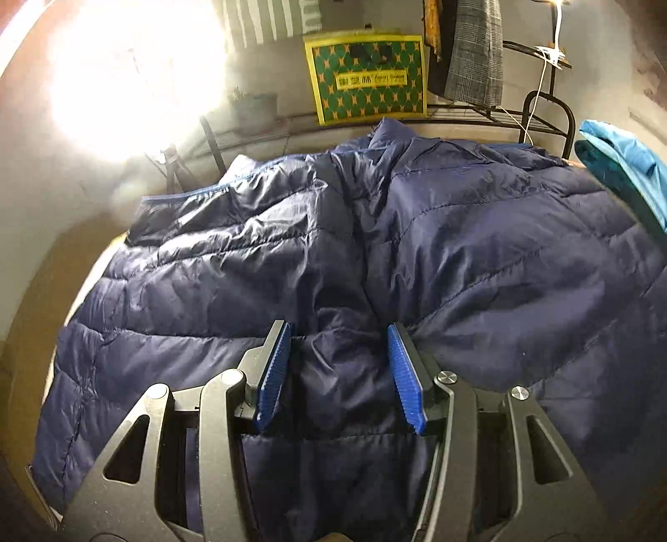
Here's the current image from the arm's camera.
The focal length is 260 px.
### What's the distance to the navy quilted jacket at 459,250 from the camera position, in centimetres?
Approx. 13.2 cm

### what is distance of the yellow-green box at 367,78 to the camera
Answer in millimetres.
Approx. 588 mm

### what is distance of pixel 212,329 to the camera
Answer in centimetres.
Approx. 13.0 cm

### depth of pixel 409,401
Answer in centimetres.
Approx. 7.8 cm

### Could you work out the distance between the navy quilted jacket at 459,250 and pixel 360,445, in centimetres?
Approx. 11.0 cm

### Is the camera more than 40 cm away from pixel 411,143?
No

